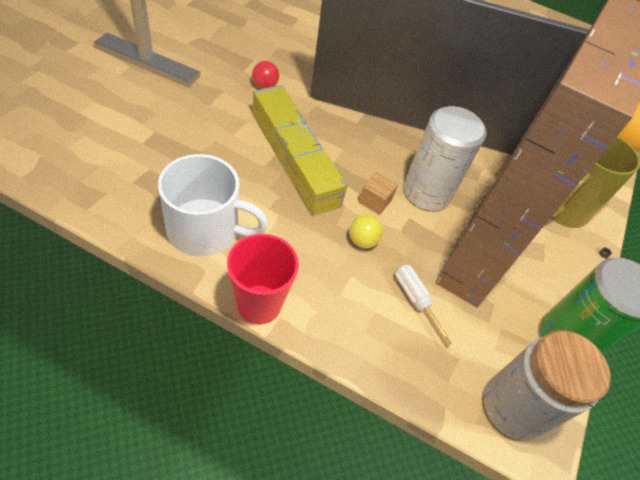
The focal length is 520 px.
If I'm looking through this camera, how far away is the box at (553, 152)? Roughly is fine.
42 cm
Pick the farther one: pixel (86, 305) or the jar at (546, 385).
pixel (86, 305)
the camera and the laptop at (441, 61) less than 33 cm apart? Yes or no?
no
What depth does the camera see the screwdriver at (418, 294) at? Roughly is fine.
58 cm
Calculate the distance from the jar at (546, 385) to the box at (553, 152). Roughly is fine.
19 cm
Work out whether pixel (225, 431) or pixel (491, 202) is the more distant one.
pixel (225, 431)
